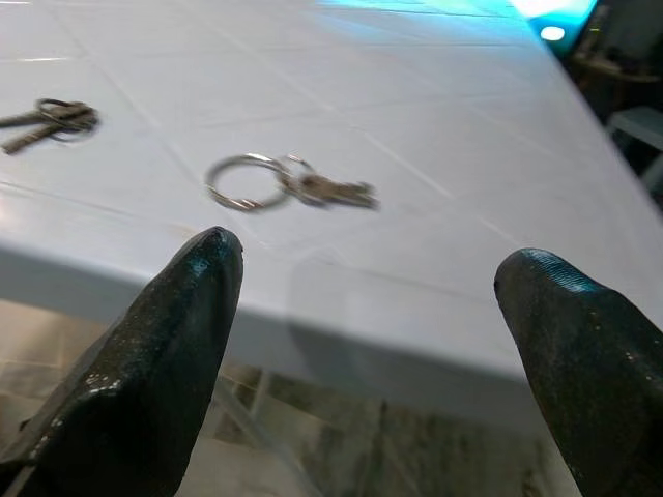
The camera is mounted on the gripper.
Q: Where along the depth axis is point (244,127), counting from the camera (m)?
A: 0.278 m
Q: Where along the depth axis is point (118,31), counting from the camera (m)?
A: 0.373 m
Q: Where along the depth axis is point (627,393), counting from the camera (m)?
A: 0.062 m
Q: Where along the depth axis is point (50,118), counting from the camera (m)?
A: 0.247 m
Q: Where along the depth axis is point (426,168), counting from the camera (m)?
A: 0.267 m
Q: Where along the depth axis is point (607,201), counting from the camera (m)?
A: 0.267 m
Q: Give the depth of point (568,381) relative to the camera. Give it in m.
A: 0.075 m
Q: Length of the straight line joining point (568,381) and point (50,118) (m)?
A: 0.288 m
